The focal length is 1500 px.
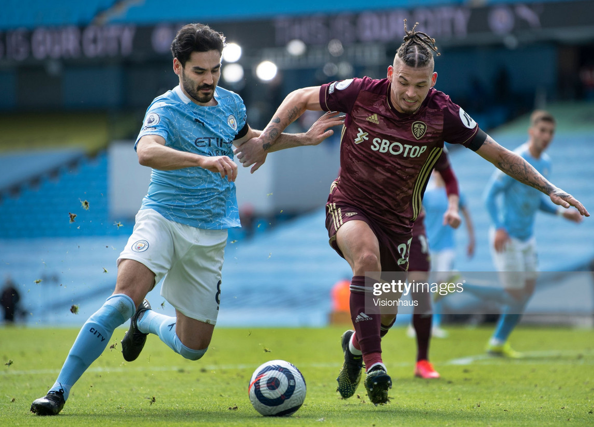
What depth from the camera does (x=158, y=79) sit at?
55.0 metres

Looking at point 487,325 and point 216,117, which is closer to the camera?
point 216,117

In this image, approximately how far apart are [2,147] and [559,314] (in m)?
27.6

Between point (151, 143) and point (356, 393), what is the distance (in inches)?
132

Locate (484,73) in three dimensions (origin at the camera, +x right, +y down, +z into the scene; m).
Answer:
(6.31, -4.72, 50.65)

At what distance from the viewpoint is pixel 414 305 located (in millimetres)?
13764

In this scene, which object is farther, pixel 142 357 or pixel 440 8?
pixel 440 8

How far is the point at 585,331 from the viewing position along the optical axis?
92.1ft

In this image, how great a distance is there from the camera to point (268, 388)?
8938mm

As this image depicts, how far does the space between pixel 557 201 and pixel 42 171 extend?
43.7 m

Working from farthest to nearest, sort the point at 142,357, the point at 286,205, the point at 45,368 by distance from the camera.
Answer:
the point at 286,205, the point at 142,357, the point at 45,368

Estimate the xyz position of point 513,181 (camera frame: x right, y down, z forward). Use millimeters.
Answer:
(2475, -361, 17216)

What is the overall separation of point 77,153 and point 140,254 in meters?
43.1

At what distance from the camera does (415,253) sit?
1343cm

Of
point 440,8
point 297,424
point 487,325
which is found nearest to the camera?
point 297,424

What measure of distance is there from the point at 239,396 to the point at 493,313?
20.7 m

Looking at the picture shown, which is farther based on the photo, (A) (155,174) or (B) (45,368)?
(B) (45,368)

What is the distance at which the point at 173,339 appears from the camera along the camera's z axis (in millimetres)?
10321

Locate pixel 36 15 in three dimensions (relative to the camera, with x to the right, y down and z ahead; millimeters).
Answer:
(-9286, -7052, 53699)

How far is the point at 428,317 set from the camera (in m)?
13.7

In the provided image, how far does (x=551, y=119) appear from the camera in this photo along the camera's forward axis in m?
16.7

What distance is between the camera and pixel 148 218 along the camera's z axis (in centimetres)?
957

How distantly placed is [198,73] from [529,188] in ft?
26.2
